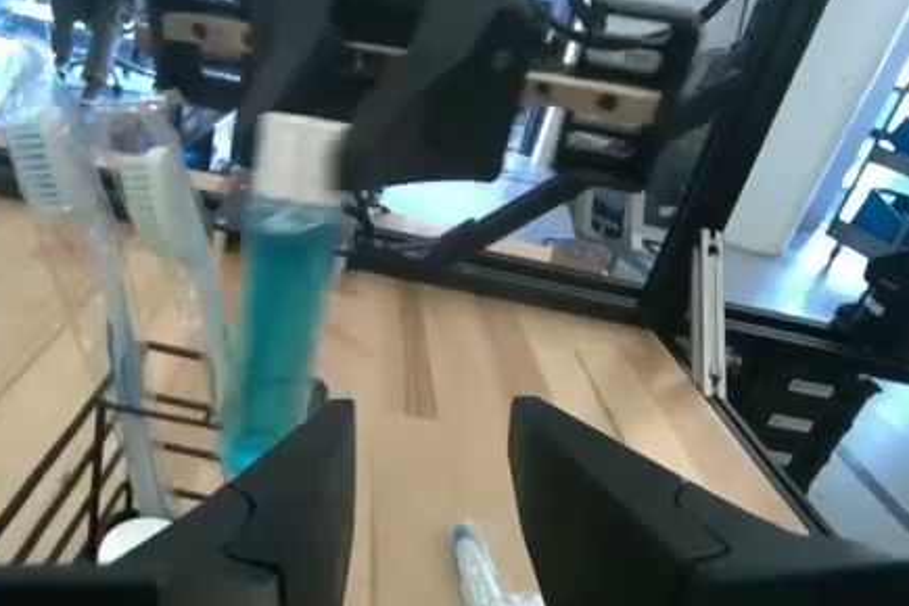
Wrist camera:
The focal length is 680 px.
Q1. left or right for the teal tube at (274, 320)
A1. Left, no doubt.

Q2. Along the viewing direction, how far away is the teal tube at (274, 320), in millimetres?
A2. Roughly 174mm from the viewpoint.

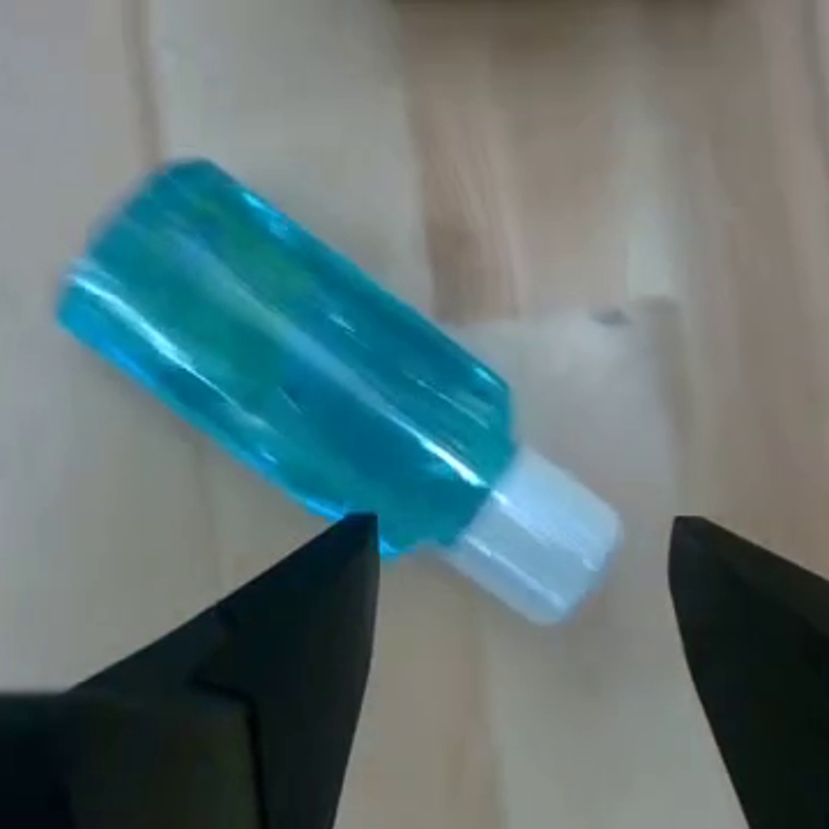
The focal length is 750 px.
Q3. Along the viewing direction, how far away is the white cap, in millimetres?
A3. Roughly 118mm from the viewpoint.

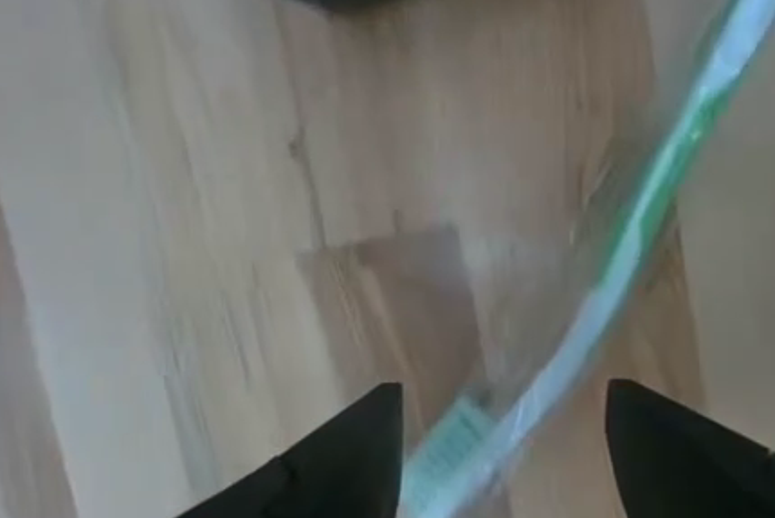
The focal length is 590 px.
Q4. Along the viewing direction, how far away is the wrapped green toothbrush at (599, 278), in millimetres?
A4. Roughly 115mm from the viewpoint.

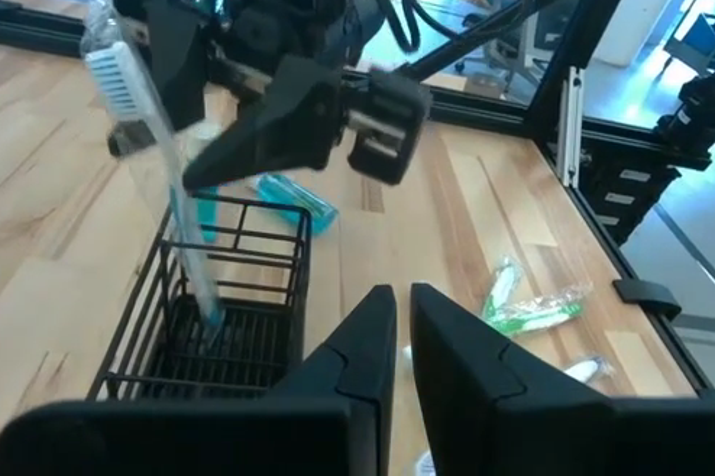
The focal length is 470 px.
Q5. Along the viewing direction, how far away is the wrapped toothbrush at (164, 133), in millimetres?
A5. Roughly 189mm from the viewpoint.

